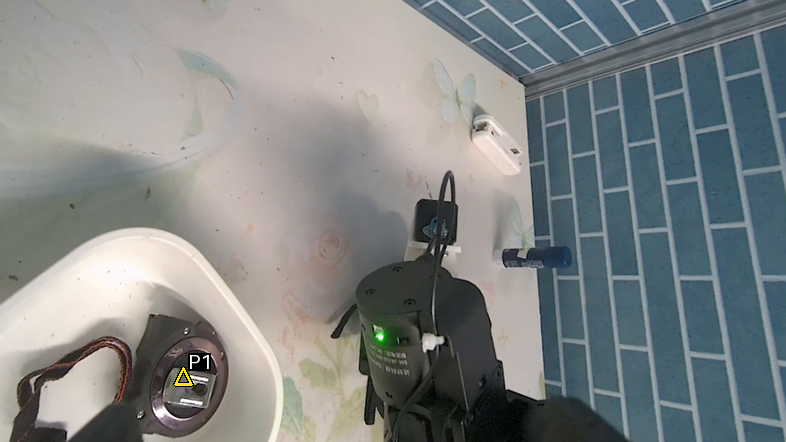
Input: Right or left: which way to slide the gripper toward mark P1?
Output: left
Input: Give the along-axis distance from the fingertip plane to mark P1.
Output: 4.8 inches
